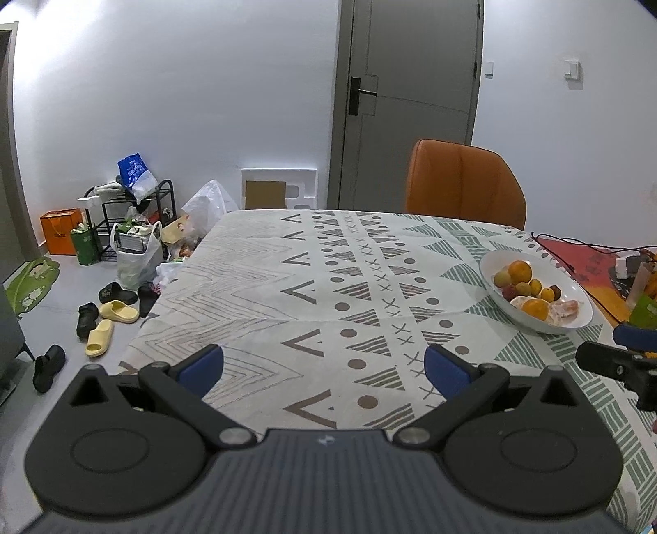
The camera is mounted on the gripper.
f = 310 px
Query: Tell me which of the shoe rack at (130, 200) and the white bowl at (488, 263) sits nearer to the lens.
a: the shoe rack b: the white bowl
Result: b: the white bowl
Query: does the camera sit more than 0.71 m from the spot at (248, 171)
a: Yes b: No
Result: a: Yes
Query: Camera-to-spot at (313, 100) range?
a: 1.53 m b: 3.02 m
Result: a: 1.53 m
Query: Which is the far one, the spot at (444, 154) or the spot at (219, 327)?
a: the spot at (444, 154) b: the spot at (219, 327)
Result: a: the spot at (444, 154)
Query: Less than 0.71 m from the camera: is that where the spot at (235, 202) is?
a: No b: Yes
Result: a: No
Query: I'm wondering how far the shoe rack at (130, 200) is from the white bowl at (488, 263).
a: 0.97 m b: 1.91 m
Result: b: 1.91 m
Query: Compute the depth of the spot at (465, 183) in camera coordinates.
a: 0.46 m b: 0.90 m
Result: b: 0.90 m
Query: How far from the camera would you say the spot at (359, 156) is?
a: 1.71 m b: 0.82 m
Result: a: 1.71 m
